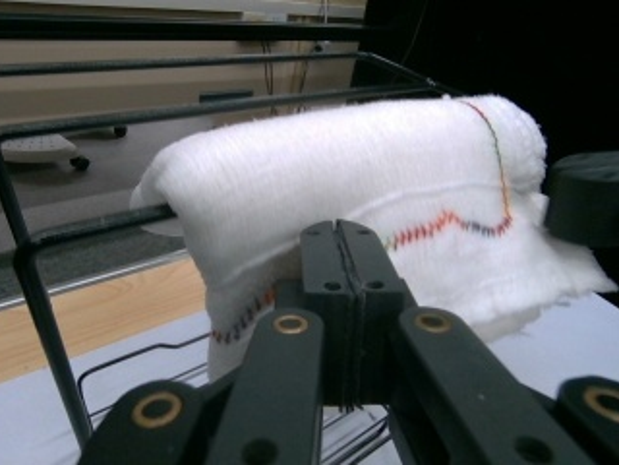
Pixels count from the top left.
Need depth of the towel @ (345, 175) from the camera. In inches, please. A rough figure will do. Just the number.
5
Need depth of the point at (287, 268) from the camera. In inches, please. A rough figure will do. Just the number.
4
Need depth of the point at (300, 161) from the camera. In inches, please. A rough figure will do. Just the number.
4
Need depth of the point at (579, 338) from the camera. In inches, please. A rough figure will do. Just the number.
19
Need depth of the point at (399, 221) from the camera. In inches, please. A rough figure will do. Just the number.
5
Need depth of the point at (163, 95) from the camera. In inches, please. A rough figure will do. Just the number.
53
